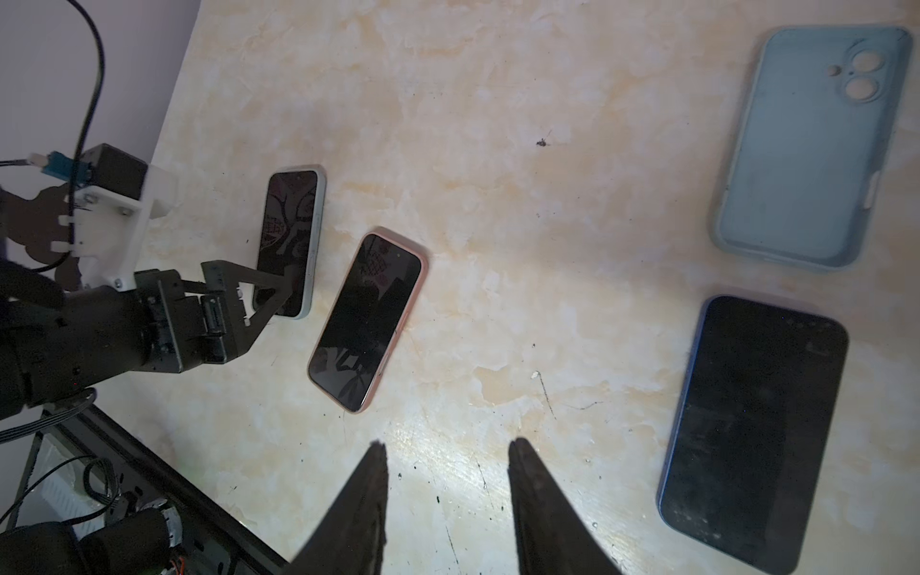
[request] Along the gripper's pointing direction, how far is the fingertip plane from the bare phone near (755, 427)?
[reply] 7.6 cm from the fingertips.
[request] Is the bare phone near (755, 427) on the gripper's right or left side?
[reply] The answer is right.
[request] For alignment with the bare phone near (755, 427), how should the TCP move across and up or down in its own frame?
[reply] The gripper should go 19.6 cm to the right and 8.4 cm down.
